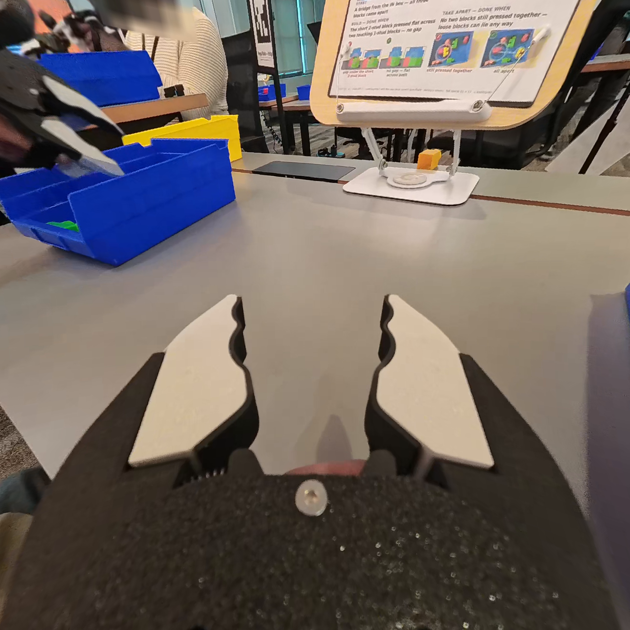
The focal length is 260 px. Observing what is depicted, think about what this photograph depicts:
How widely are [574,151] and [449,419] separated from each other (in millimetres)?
2507

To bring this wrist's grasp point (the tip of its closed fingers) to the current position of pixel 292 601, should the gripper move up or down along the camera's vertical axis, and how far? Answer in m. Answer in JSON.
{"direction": "down", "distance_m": 0.051}

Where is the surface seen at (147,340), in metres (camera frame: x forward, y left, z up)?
(0.264, 0.167, -0.026)

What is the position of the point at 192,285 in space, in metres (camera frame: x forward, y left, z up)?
(0.326, 0.151, 0.036)

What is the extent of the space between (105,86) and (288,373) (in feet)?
3.209

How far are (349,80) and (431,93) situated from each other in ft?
0.434

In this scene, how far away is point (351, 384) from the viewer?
0.208 m

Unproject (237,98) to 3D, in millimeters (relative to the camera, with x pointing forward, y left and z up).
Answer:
(1428, 418, 1171)

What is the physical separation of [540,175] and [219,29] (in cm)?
650.0

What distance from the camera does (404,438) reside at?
0.213ft

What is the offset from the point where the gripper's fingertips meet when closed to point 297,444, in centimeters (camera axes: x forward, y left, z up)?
(3.5, 1.1, -9.7)

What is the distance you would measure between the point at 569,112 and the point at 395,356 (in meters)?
2.752

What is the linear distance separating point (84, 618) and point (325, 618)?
0.034m

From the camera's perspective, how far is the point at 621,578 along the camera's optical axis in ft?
0.399

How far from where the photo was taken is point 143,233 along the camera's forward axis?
0.391 m

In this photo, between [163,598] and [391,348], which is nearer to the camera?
[163,598]

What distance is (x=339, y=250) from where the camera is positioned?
359mm

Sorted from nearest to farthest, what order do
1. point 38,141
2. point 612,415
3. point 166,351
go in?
1. point 166,351
2. point 612,415
3. point 38,141

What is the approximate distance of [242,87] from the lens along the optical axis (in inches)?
54.61

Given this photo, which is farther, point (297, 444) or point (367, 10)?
point (367, 10)

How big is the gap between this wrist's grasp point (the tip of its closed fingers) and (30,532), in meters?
0.119

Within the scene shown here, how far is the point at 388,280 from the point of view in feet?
0.993

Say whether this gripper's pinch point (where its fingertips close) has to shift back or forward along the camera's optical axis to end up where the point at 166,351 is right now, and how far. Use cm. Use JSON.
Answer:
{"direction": "back", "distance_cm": 5.5}

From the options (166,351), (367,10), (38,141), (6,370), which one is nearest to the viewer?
(166,351)

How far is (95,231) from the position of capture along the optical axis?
33.3 centimetres

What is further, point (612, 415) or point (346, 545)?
point (612, 415)

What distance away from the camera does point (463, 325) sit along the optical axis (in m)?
0.242
